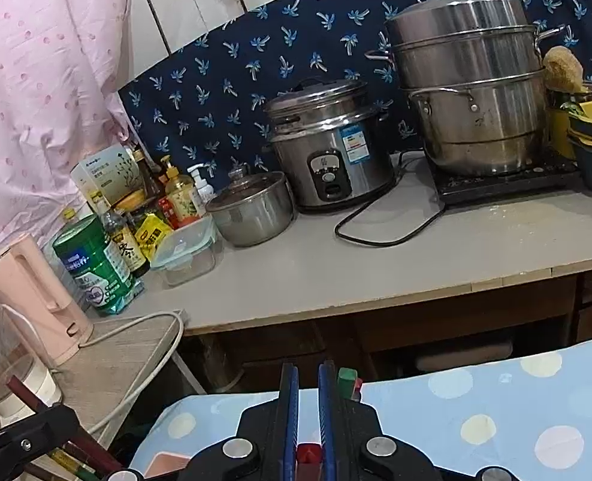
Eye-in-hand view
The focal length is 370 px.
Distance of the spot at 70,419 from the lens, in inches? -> approx. 5.8 inches
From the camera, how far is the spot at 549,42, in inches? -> approx. 26.1 inches
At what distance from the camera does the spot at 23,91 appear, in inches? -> approx. 28.4 inches
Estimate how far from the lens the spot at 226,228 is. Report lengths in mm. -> approx. 789 millimeters
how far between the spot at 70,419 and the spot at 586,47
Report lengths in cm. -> approx. 108.8 centimeters
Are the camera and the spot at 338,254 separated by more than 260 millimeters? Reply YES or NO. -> YES
